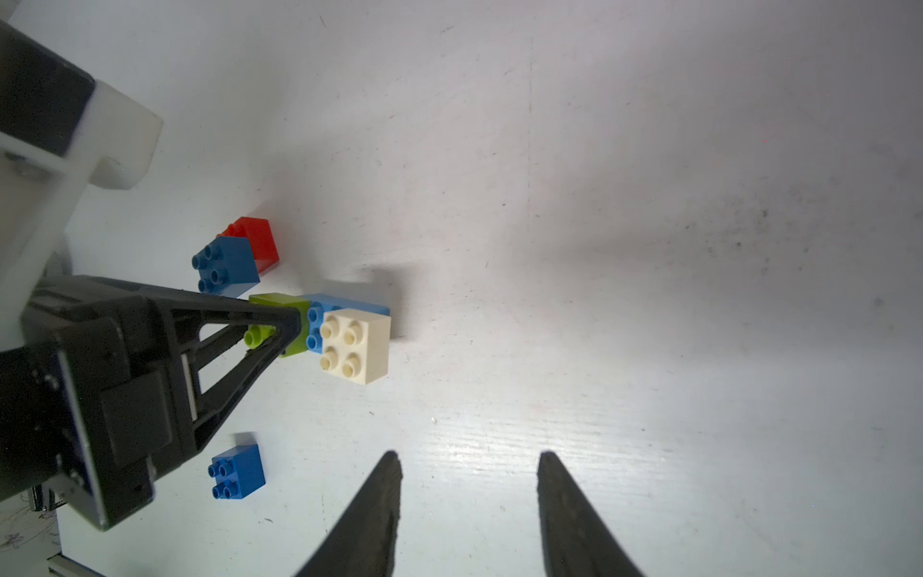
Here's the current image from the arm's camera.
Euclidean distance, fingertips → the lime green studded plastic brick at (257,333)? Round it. My estimate: 6 inches.
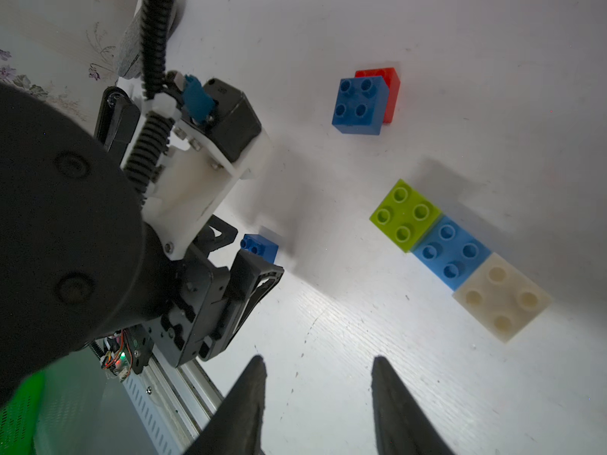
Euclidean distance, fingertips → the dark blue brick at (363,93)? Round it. My estimate: 6 inches.
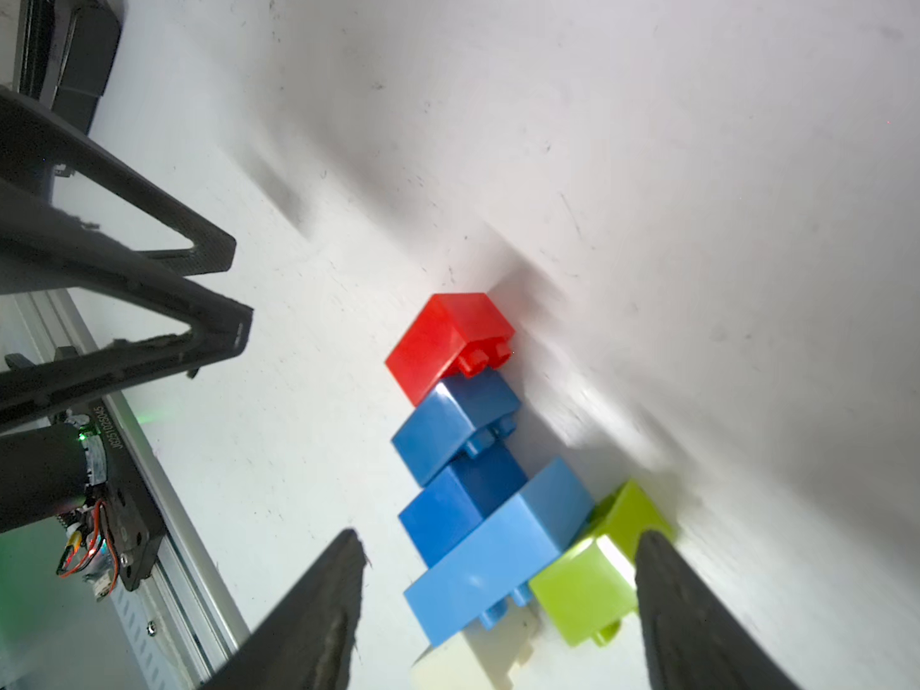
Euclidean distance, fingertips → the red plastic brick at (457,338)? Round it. My estimate: 2 inches.
